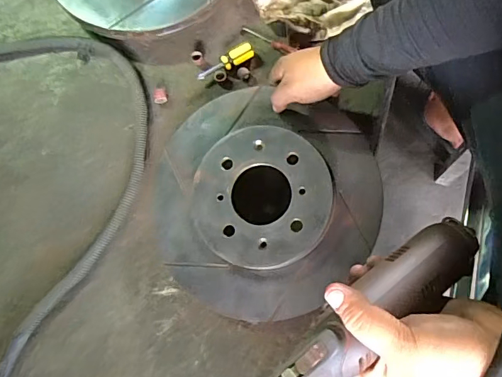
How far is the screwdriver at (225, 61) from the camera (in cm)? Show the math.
Edge pixels: (198, 80), (252, 45)
Physical size across the view ≈ 8.2 cm
Apparent size = sqrt((252 - 198)^2 + (80 - 45)^2) = 64 px
Focal length ≈ 440 px
Depth = focal length * physical size / apparent size = 440 * 8.2 / 64 = 56.4 cm
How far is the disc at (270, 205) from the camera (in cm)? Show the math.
Edge pixels: (263, 86), (263, 324)
Physical size across the view ≈ 26.1 cm
Apparent size = 324 - 86 = 238 px
Depth = focal length * physical size / apparent size = 440 * 26.1 / 238 = 48.3 cm
